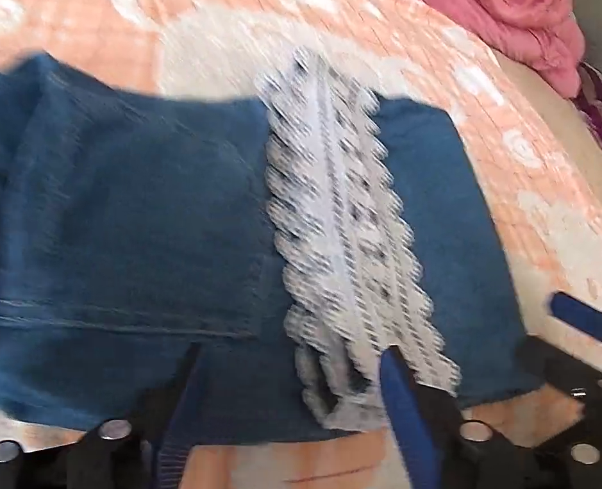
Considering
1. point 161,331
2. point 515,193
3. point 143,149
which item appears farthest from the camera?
point 515,193

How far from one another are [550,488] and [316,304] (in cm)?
12.0

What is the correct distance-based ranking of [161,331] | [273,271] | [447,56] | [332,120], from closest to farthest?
[161,331] < [273,271] < [332,120] < [447,56]

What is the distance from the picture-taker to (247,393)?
0.138 meters

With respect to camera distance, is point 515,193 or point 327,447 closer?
point 327,447

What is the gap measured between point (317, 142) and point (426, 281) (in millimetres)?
95

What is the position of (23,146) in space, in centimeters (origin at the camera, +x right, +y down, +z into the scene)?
(-9.6, -3.5, 10.8)

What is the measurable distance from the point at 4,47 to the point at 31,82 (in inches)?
5.01

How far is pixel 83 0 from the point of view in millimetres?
233

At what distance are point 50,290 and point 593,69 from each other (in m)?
1.657

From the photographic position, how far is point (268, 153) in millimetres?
199

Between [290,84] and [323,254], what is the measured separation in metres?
0.110

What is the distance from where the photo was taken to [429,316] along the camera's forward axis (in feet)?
0.649

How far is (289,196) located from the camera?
190 millimetres

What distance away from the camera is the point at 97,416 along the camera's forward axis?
0.100 meters

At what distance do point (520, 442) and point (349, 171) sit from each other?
0.224m

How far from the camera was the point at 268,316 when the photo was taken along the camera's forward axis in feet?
0.529

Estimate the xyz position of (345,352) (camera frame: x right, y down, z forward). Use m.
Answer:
(0.018, 0.044, 0.155)

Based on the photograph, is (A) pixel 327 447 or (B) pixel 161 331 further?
(A) pixel 327 447

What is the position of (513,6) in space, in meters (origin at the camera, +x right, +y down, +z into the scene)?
(0.516, -0.583, 0.725)

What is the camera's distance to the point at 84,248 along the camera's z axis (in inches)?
4.51

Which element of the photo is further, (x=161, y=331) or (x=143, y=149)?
(x=143, y=149)

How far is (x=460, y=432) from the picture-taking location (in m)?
0.073
